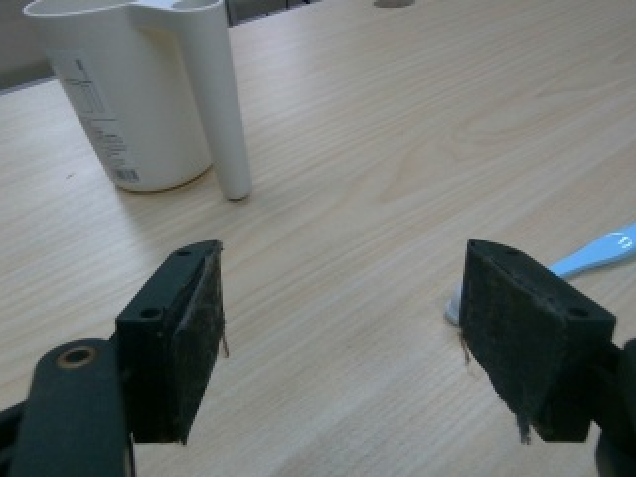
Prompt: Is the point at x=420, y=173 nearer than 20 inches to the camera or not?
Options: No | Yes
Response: Yes

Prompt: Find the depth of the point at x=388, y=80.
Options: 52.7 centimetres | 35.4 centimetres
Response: 35.4 centimetres

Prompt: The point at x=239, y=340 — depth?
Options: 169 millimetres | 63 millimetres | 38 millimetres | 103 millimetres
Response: 169 millimetres

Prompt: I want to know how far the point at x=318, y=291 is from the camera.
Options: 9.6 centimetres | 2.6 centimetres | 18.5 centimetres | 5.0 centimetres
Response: 18.5 centimetres

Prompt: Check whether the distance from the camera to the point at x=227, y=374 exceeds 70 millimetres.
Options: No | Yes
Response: Yes

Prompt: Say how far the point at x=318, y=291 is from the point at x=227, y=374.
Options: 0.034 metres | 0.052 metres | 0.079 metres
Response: 0.052 metres

